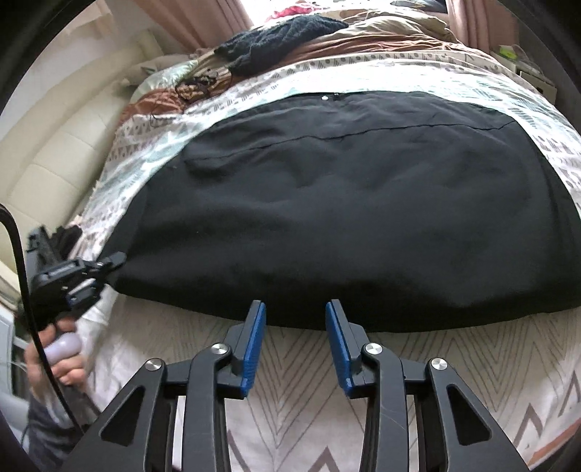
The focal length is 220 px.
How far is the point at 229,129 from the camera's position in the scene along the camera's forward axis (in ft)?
1.019

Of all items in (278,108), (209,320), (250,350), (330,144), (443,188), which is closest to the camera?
(250,350)

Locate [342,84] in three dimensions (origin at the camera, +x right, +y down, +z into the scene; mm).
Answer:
(104, -354, 373)

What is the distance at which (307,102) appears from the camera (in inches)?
11.44

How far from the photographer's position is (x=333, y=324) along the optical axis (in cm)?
9.3

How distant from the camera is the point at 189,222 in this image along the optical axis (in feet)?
0.648

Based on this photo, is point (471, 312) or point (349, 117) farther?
point (349, 117)

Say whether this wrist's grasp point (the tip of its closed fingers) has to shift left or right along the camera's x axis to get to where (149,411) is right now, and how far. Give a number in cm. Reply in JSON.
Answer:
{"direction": "left", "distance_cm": 4.2}

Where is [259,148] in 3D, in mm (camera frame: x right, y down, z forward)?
(-41, -124, 251)

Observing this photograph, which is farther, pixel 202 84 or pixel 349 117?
pixel 202 84

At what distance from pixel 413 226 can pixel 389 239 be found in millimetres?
21

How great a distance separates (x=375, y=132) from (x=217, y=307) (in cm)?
23.6

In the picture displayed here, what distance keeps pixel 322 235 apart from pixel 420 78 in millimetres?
474

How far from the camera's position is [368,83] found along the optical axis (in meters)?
0.350

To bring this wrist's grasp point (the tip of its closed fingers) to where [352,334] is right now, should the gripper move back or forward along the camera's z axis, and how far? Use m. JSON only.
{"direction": "back", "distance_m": 0.045}

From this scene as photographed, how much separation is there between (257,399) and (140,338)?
0.154 m

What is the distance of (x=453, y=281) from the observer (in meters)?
0.116

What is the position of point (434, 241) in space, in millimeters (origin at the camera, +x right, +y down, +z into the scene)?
(92, -6, 127)

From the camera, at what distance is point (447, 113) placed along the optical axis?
0.197 metres

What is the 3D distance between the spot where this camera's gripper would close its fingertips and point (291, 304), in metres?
0.014

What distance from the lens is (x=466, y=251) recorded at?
122 mm

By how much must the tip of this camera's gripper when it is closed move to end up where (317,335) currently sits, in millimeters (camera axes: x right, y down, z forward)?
(15, 22, 18)

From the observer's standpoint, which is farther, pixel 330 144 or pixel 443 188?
pixel 330 144

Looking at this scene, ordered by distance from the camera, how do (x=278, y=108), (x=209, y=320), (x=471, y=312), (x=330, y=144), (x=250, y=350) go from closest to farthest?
(x=250, y=350) → (x=471, y=312) → (x=209, y=320) → (x=330, y=144) → (x=278, y=108)

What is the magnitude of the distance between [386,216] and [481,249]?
0.080 m

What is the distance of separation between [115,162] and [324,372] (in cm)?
96.6

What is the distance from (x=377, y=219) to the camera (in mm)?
147
